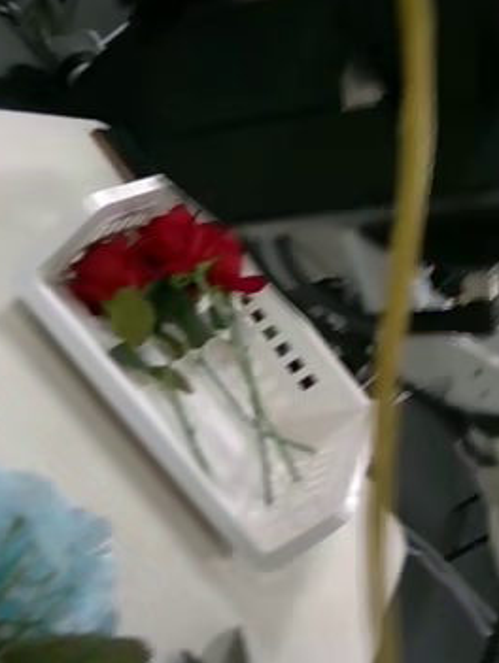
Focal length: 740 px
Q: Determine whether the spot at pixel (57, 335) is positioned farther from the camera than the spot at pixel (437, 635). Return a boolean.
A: False
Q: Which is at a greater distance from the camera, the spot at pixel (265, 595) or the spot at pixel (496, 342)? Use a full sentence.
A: Looking at the spot at pixel (265, 595) and the spot at pixel (496, 342), the one further back is the spot at pixel (265, 595).
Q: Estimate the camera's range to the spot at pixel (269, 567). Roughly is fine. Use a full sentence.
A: From the viewpoint of this photo, the spot at pixel (269, 567) is 675 millimetres away.
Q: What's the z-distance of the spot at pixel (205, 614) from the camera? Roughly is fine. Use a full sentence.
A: Looking through the camera, the spot at pixel (205, 614) is about 628 millimetres away.
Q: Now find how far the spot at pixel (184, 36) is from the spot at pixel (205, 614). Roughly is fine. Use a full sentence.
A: Taking depth into account, the spot at pixel (205, 614) and the spot at pixel (184, 36) are 569 millimetres apart.
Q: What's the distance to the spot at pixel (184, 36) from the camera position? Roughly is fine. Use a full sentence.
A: Measured from the camera, the spot at pixel (184, 36) is 142 millimetres away.
